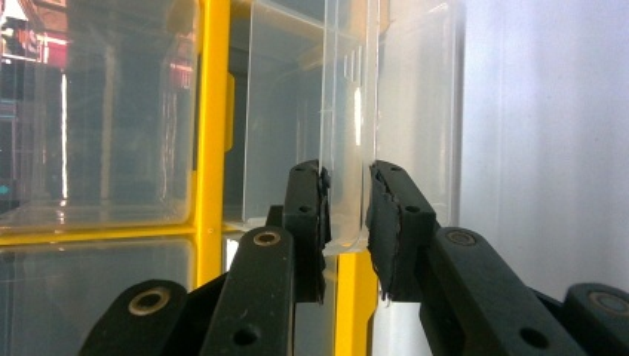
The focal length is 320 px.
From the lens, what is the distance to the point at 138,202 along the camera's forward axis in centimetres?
14.5

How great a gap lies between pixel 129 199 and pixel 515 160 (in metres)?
0.178

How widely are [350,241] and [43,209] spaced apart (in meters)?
0.112

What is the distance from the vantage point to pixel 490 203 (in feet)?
0.525

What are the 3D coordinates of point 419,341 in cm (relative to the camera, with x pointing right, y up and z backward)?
(6.2, -9.8, -19.1)

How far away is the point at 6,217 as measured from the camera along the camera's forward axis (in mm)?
117

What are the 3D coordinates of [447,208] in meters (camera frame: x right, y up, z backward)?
(0.074, -0.017, -0.179)

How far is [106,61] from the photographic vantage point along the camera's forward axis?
13.5cm

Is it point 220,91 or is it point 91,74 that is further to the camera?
point 220,91

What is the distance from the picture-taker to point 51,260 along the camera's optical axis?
110 millimetres

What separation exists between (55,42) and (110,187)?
6.1 centimetres

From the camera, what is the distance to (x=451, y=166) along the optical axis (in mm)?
178

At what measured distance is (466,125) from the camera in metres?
0.171

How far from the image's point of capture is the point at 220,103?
6.32 inches

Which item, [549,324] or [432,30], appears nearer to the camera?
[549,324]

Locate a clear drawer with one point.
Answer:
(349, 125)

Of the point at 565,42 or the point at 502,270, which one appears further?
the point at 565,42

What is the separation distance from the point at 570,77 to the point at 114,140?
0.643ft
